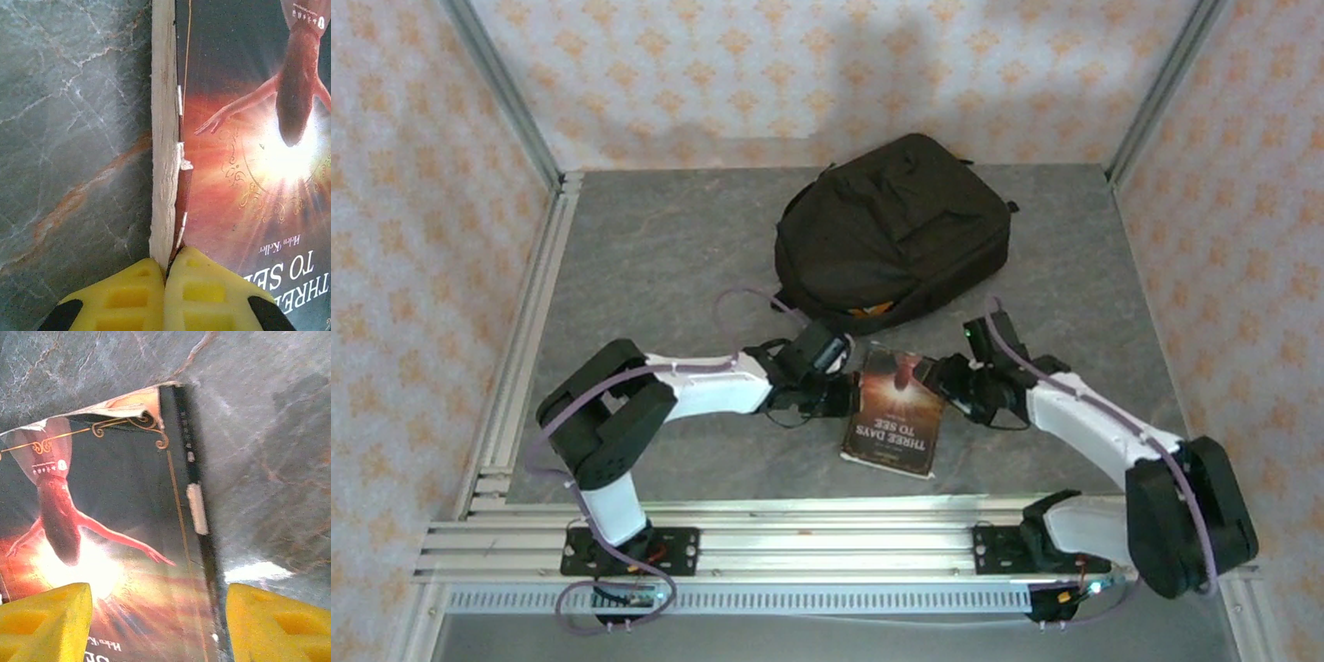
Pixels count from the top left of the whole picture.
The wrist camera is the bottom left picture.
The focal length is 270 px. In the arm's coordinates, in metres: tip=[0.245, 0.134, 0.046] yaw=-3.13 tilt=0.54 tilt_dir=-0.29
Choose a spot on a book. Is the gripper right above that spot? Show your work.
Book: pixel (93, 503)
Going straight down, the gripper lands at: (186, 565)
Gap right in the image ~ -0.046 m
Gap up in the image ~ 0.020 m
Image right, in the arm's axes = (cos(yaw), sin(yaw)) = (cos(-3.13), sin(-3.13)) = (-1.000, -0.012)
Image up, in the arm's axes = (-sin(yaw), cos(yaw)) = (0.012, -1.000)
Move = gap right * image right + gap up * image up = -0.046 * (-1.000, -0.012) + 0.020 * (0.012, -1.000) = (0.046, -0.019) m
Target = tip + move = (0.245, 0.134) + (0.046, -0.019) = (0.291, 0.115) m
Distance to move = sqrt(0.046**2 + (-0.019)**2) = 0.050 m
Lined up (within 0.02 m)? 0.050 >= 0.02, so no
